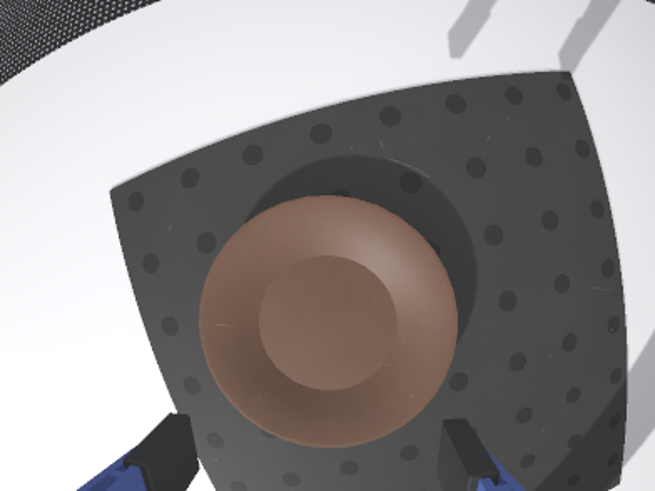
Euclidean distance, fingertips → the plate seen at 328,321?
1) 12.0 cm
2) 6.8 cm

1

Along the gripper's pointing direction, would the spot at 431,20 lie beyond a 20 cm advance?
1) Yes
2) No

2

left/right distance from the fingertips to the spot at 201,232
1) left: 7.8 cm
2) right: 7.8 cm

1

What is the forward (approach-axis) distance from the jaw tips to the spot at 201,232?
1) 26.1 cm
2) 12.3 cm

2

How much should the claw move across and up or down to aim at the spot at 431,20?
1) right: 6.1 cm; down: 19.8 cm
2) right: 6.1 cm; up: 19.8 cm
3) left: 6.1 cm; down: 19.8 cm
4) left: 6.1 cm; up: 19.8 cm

2

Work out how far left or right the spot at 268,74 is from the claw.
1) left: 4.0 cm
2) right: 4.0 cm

1

